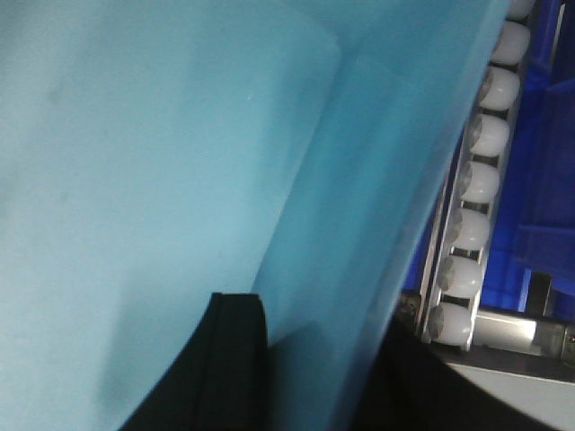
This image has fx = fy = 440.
farther of the spot at 487,175 and the spot at 168,259: spot at 487,175
closer one (the spot at 385,105, the spot at 22,319): spot at 385,105
distance from camera to the spot at 460,401 (mm): 71
the spot at 482,72 distance from lens (mm): 91
depth of the spot at 139,274 (mm): 189
